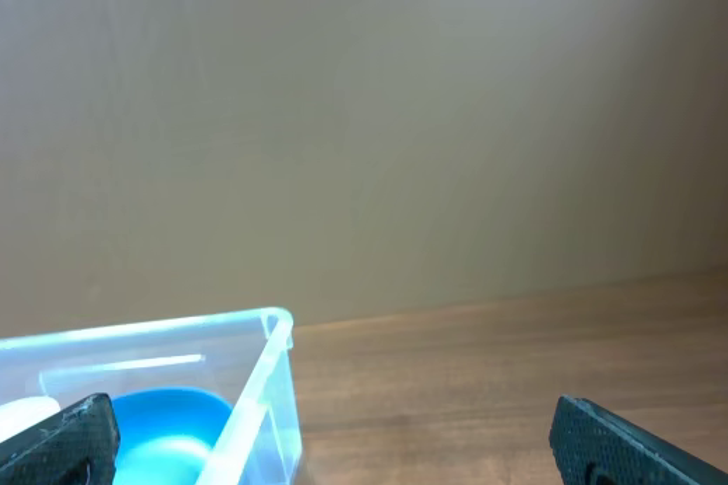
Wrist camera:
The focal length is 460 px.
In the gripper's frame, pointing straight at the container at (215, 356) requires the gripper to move down.
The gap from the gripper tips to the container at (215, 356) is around 36.9 centimetres.
